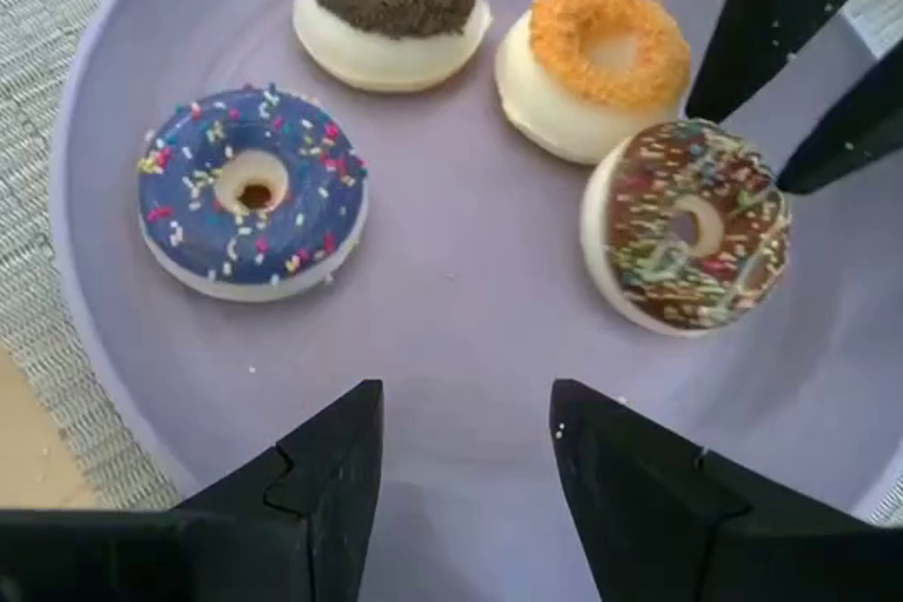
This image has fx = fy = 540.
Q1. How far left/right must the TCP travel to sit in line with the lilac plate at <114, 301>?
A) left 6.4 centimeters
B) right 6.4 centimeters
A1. A)

